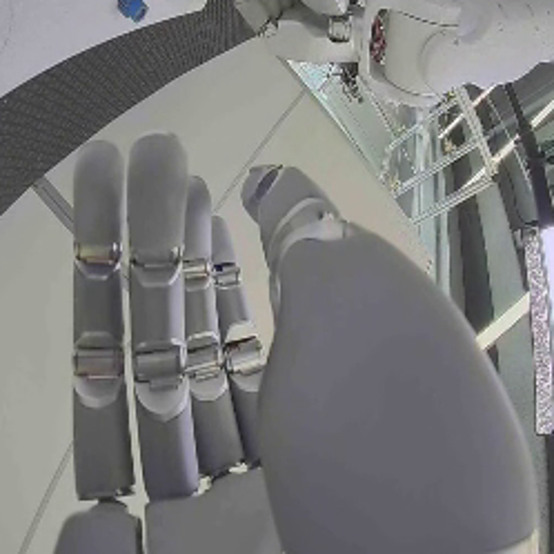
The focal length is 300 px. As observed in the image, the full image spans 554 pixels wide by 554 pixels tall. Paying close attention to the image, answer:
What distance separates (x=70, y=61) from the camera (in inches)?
8.29

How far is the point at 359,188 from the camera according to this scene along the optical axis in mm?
1541

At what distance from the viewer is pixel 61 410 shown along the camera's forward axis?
3.240 feet

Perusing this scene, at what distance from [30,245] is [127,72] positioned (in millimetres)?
1004

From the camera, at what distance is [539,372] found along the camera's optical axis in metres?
0.451

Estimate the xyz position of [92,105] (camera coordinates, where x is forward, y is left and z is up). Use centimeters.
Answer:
(30.4, 22.2, 16.3)

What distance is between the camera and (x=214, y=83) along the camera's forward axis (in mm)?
1266

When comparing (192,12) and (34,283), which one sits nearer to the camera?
(192,12)

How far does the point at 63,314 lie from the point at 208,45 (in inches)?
40.55

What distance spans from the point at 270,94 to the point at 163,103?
20.18 inches

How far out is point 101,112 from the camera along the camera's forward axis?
1.101 ft

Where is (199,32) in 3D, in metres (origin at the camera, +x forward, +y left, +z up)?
(0.408, 0.126, 0.306)

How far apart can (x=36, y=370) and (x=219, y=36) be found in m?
1.137

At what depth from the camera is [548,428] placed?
39.7 centimetres

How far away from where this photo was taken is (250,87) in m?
1.341

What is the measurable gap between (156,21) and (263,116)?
3.869 ft

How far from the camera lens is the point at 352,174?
4.982ft

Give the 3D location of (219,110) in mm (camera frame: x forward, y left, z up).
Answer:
(1298, 270, 610)

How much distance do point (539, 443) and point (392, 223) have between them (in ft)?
6.673
